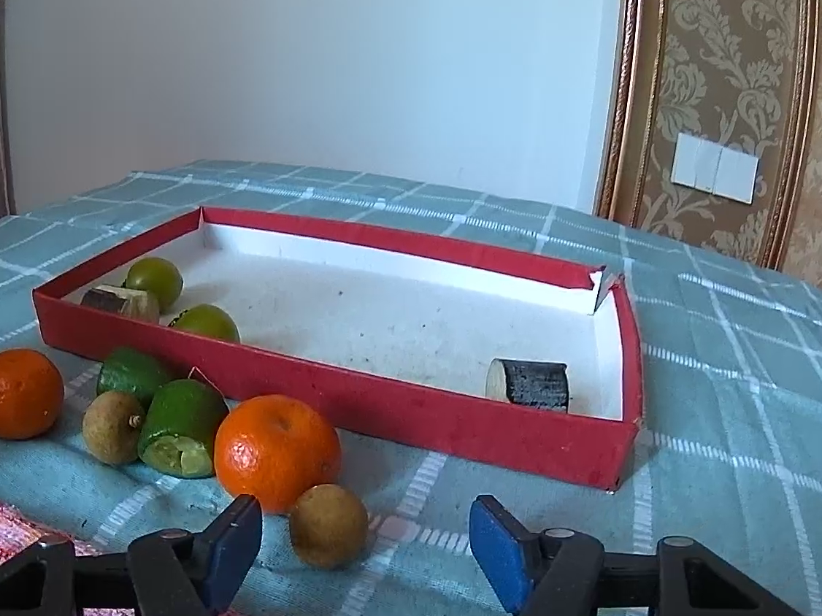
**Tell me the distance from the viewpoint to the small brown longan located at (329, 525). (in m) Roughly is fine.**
0.16 m

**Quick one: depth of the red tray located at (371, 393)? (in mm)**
217 mm

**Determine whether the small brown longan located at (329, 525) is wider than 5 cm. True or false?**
False

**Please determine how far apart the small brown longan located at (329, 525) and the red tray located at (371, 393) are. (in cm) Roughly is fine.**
7 cm

